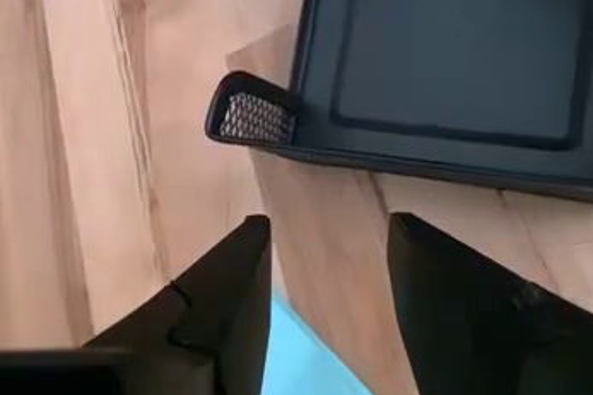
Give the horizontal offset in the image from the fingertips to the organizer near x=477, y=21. 1.9 inches right
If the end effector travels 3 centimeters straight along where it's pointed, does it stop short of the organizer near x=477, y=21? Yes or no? Yes
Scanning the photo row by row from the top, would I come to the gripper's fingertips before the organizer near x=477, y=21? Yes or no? No
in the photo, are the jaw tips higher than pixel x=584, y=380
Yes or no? Yes
